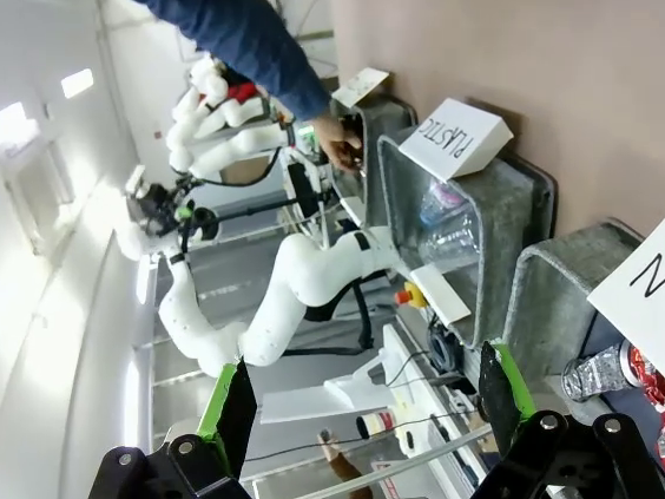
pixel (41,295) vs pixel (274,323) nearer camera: pixel (274,323)
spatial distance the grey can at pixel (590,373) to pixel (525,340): 0.08 meters
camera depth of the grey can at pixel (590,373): 0.36 meters
